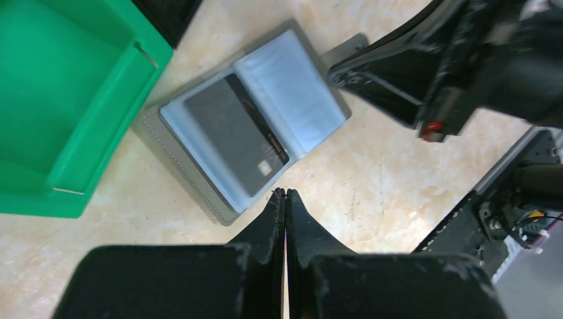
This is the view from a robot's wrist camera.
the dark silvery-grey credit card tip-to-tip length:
8.4 centimetres
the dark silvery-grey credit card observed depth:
21.5 centimetres
